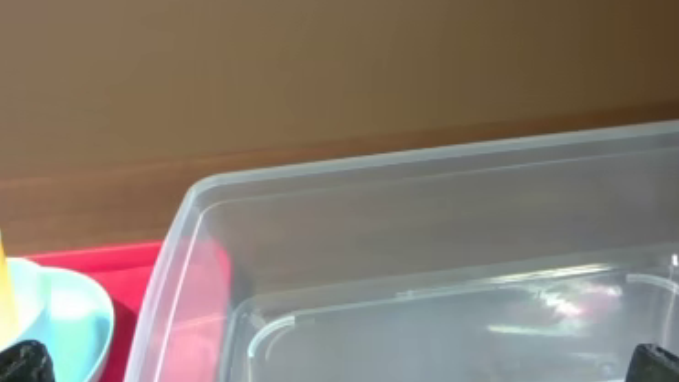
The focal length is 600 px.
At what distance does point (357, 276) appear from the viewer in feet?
1.299

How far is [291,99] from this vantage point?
0.613 meters

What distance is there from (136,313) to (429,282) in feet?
0.639

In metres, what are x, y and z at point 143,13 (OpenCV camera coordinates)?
(-0.189, -0.172, 0.564)

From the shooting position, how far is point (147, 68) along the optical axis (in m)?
0.590

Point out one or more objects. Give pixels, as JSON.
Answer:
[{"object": "clear tub", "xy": [493, 320]}]

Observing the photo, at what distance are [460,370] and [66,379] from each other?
0.712 ft

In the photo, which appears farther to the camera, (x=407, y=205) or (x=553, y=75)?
(x=553, y=75)

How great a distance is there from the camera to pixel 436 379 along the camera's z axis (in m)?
0.336

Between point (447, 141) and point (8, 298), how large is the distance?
0.422 metres

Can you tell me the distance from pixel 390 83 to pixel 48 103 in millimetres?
353

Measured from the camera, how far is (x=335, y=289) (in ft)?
1.302

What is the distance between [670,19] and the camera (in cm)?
59.3

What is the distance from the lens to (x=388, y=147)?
23.88 inches

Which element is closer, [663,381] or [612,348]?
[663,381]

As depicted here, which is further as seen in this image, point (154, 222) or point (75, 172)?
point (75, 172)

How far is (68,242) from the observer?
0.496m

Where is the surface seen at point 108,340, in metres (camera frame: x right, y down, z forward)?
(-0.132, 0.086, 0.345)
